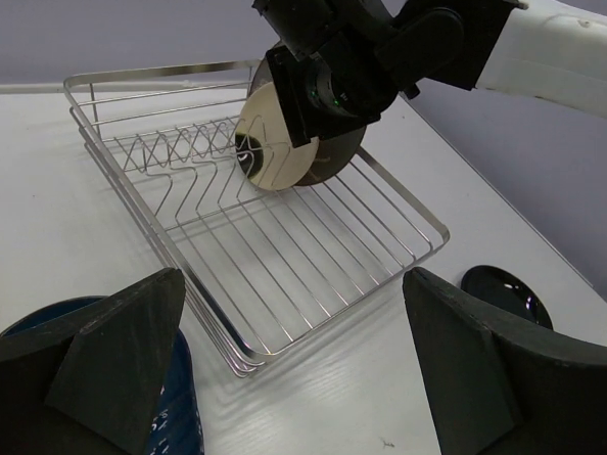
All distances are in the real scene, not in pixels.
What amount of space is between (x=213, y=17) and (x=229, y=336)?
1.757 ft

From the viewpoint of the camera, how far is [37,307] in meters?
0.393

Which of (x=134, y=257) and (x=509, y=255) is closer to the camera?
(x=134, y=257)

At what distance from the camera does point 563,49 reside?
9.86 inches

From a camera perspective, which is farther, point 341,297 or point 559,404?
point 341,297

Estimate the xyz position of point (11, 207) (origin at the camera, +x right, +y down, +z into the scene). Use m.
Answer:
(-0.332, -0.023, 0.455)

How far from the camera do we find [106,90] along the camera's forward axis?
63.6 centimetres

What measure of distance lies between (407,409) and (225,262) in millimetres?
272

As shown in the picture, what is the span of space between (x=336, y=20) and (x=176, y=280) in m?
0.223

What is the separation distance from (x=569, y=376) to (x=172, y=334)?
0.117m

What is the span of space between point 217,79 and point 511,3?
614mm

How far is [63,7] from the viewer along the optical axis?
54.7 cm

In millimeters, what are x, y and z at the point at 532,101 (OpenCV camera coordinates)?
(456, -250, 781)

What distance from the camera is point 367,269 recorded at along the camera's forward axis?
560 millimetres

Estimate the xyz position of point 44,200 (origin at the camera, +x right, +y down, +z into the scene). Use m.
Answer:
(-0.306, -0.031, 0.473)

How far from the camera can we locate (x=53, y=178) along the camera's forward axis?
19.62 inches

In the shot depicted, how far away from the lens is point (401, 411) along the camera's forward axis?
1.440 feet

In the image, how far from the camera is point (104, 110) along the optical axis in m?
0.603

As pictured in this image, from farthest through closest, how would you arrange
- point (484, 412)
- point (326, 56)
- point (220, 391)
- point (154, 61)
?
point (154, 61), point (220, 391), point (326, 56), point (484, 412)

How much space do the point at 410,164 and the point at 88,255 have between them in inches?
22.77

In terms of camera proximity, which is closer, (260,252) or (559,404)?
(559,404)

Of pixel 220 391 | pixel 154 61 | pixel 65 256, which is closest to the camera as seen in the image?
pixel 220 391

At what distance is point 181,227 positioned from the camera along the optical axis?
50.6 cm
